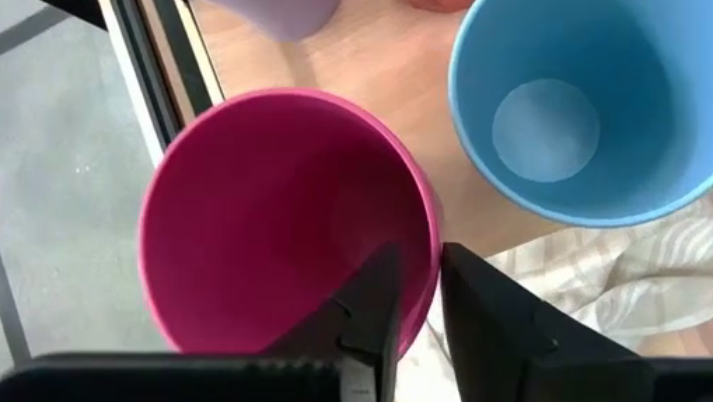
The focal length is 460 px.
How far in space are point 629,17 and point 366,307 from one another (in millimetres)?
136

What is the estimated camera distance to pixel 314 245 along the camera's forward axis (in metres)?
0.170

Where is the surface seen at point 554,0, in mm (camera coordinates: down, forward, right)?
(-66, 142, 65)

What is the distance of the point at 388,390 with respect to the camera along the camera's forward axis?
0.073 meters

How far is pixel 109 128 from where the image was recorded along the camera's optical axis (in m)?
1.505

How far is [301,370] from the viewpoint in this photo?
0.036 metres

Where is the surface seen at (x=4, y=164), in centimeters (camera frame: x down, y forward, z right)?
(-12.8, 163.7, -121.4)

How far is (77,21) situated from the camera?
60.65 inches

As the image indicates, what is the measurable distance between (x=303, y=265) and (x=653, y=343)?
0.299 m

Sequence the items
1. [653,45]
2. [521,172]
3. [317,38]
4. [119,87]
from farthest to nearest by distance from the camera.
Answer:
1. [119,87]
2. [317,38]
3. [521,172]
4. [653,45]

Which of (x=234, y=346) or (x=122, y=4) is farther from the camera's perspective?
(x=122, y=4)

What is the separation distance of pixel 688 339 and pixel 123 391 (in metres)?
0.398

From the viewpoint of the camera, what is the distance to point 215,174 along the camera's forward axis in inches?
5.02

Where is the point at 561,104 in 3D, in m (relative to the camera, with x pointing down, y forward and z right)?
(-0.046, 0.210, 0.098)

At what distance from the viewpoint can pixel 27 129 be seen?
5.275ft

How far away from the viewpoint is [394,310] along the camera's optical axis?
0.074 m

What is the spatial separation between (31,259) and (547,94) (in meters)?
1.847

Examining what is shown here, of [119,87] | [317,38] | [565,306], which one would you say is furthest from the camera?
[119,87]

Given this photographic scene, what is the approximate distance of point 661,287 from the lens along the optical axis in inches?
10.70

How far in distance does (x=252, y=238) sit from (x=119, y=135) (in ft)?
5.072

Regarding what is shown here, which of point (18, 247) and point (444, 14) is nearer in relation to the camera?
point (444, 14)

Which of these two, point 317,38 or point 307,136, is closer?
point 307,136

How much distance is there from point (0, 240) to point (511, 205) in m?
1.933
